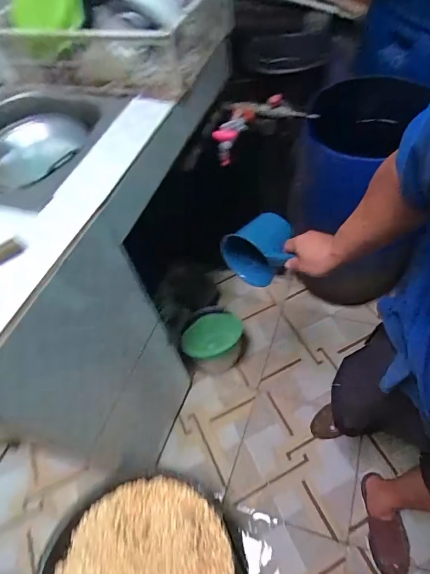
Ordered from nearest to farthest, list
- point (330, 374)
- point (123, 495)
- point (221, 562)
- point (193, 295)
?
1. point (221, 562)
2. point (123, 495)
3. point (330, 374)
4. point (193, 295)

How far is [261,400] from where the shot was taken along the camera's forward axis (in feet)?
4.341

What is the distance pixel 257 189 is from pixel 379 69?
1.676 feet

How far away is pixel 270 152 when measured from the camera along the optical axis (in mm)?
1182

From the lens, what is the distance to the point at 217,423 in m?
1.275

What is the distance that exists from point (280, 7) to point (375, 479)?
6.635 ft

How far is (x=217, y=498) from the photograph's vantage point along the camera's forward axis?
1.142 metres

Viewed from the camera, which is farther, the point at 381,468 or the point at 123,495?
the point at 381,468

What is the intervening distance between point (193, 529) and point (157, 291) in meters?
0.967

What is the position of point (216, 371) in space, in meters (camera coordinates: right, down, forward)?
(0.020, 0.341, 1.392)

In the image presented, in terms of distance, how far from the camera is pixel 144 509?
0.950 meters

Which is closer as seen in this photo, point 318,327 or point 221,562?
point 221,562

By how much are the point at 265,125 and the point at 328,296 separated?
0.736m

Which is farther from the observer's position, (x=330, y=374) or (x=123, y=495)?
(x=330, y=374)

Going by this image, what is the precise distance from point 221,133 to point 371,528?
1.242 metres

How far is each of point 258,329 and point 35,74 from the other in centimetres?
106.4

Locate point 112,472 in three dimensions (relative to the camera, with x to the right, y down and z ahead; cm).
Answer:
(-28.6, 54.8, 105.1)

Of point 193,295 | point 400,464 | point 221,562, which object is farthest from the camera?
point 193,295

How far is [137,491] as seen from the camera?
975 millimetres

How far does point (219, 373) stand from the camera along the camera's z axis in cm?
138.8

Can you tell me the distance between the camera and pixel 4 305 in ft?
2.091

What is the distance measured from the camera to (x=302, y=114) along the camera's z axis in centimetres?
106.8

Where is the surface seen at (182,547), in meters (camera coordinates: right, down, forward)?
(-0.074, 0.666, 0.881)
